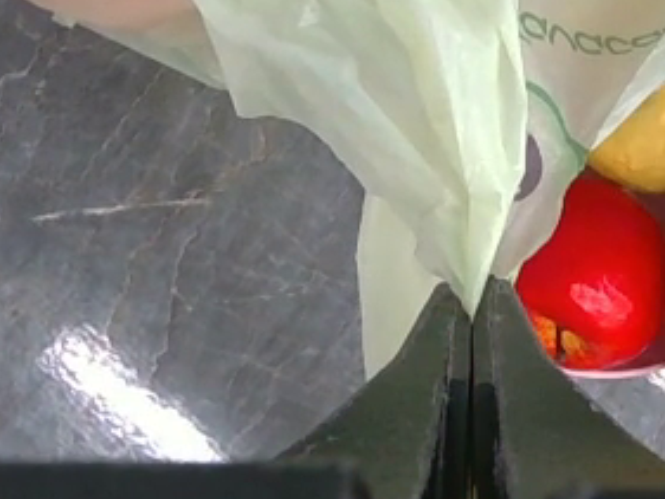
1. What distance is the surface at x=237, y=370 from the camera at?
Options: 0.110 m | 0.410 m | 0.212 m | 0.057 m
0.410 m
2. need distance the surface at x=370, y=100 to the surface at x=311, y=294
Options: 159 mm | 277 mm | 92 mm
277 mm
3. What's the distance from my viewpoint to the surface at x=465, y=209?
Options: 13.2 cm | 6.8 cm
13.2 cm
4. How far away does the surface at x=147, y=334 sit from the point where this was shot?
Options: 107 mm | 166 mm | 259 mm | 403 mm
403 mm
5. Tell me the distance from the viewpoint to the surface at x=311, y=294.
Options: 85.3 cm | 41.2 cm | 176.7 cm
41.2 cm
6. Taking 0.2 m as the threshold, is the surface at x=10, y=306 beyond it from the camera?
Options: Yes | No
Yes
